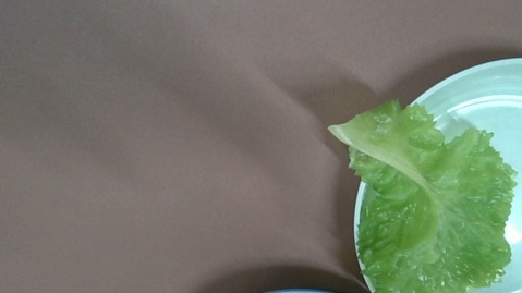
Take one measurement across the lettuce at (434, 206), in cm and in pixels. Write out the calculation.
True span ≈ 10.4 cm
Edges: (359, 224), (513, 189)
Apparent span = √((513 − 359)² + (224 − 189)²) = 158 px
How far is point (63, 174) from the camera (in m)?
0.269
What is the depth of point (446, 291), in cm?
25.7
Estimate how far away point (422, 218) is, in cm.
25.1
